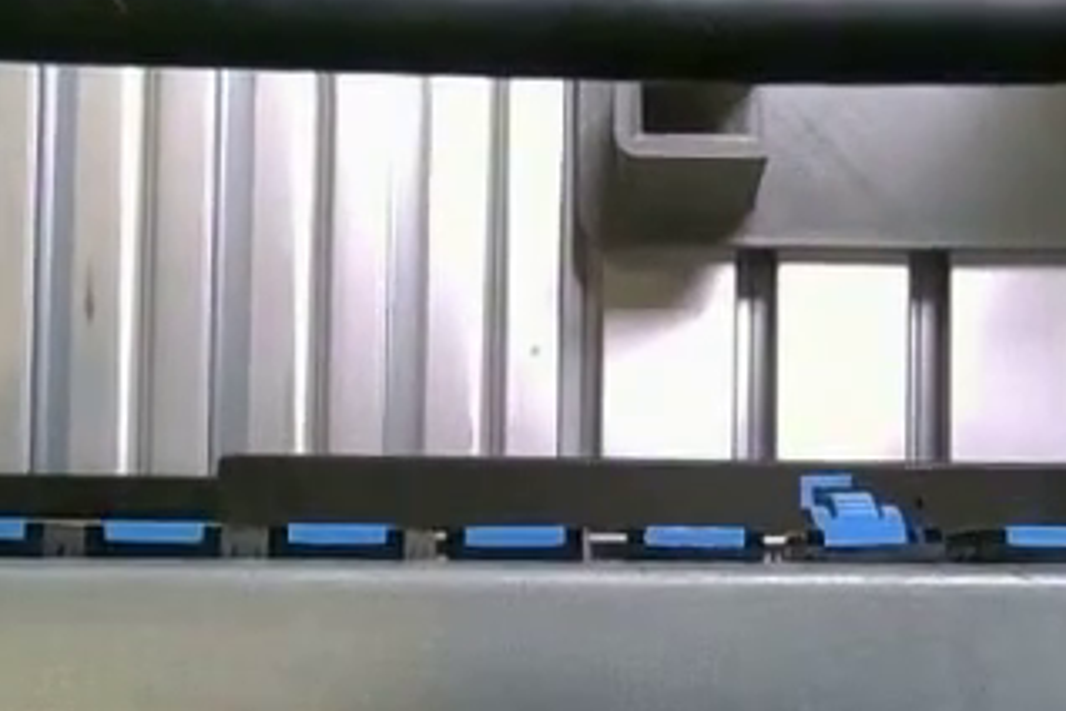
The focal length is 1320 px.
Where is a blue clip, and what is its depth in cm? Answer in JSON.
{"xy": [853, 518], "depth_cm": 15.9}
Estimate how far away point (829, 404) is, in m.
0.298
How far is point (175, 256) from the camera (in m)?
0.296
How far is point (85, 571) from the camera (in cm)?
12.5
